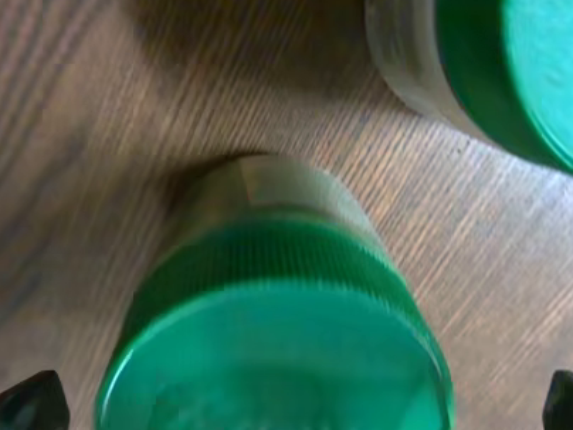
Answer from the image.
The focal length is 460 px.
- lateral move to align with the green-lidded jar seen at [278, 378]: Left: 0.5 cm
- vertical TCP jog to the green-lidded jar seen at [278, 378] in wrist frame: Up: 1.5 cm
